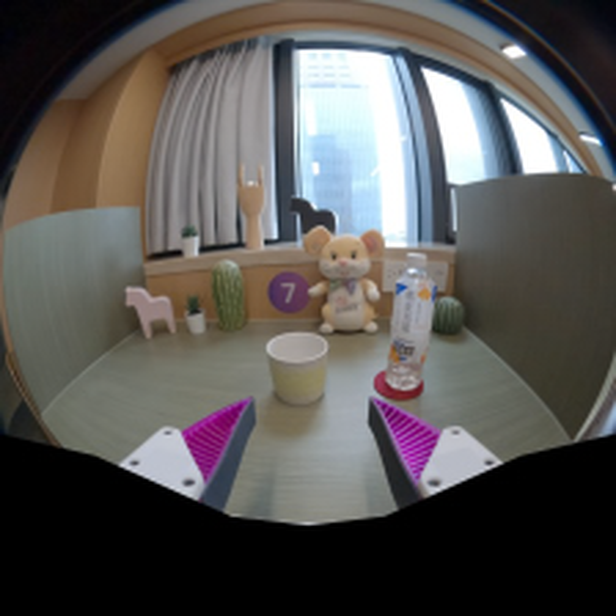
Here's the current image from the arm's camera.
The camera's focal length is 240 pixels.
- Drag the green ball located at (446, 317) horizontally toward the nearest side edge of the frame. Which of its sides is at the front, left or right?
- right
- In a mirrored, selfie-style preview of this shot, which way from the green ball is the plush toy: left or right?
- right
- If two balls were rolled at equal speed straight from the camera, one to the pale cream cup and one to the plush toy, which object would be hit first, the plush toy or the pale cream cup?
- the pale cream cup
